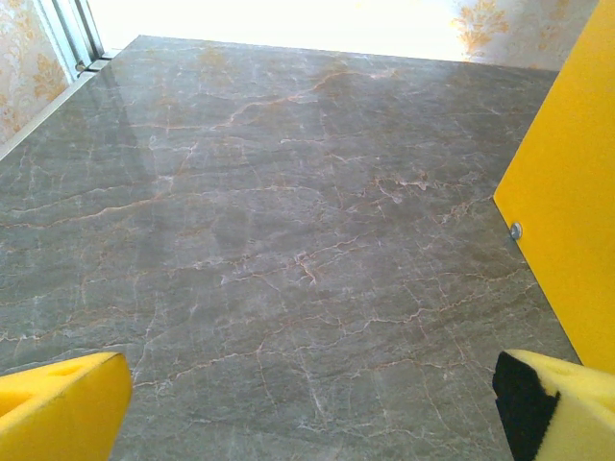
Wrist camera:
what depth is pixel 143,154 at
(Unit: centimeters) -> About 27.4 centimeters.
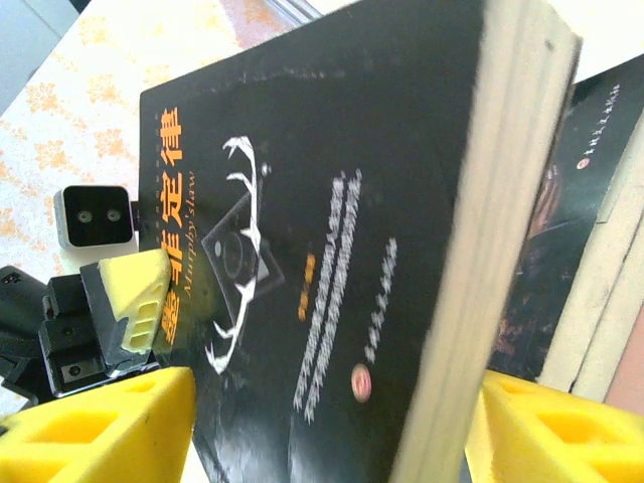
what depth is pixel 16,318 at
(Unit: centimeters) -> About 28.0 centimeters.
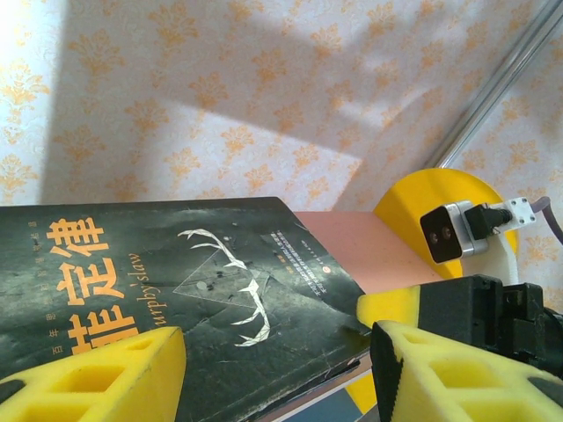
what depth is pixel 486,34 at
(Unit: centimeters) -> About 62.9 centimeters.
